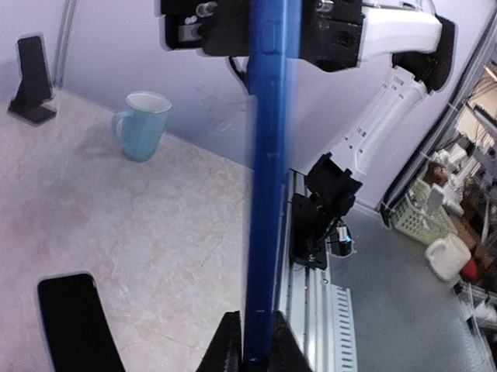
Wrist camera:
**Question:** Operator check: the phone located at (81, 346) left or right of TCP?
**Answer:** left

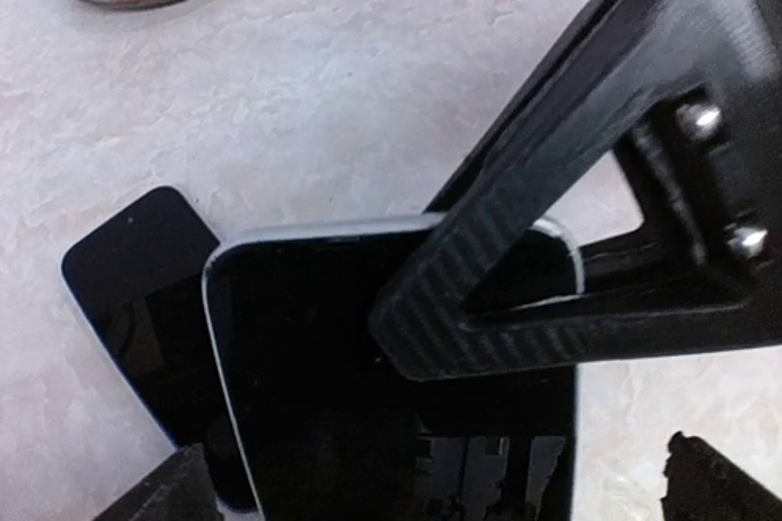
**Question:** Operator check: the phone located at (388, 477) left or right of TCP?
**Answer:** left

